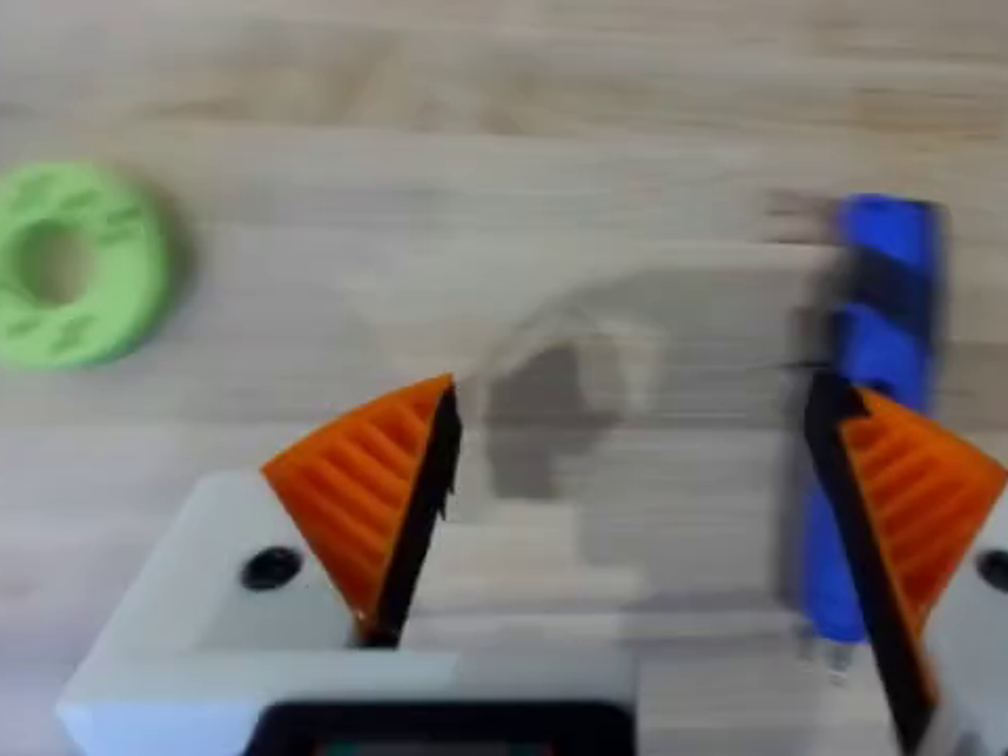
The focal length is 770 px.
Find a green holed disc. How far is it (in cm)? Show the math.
Location: (57, 198)
Edge pixels: (58, 164), (58, 366)
Apparent size = 366 − 164 = 202 px
Real size ≈ 8.6 cm
Depth = focal length × real size / apparent size = 770 × 8.6 / 202 = 32.8 cm
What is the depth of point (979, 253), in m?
0.378
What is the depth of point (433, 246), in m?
0.358
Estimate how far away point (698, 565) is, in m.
0.372
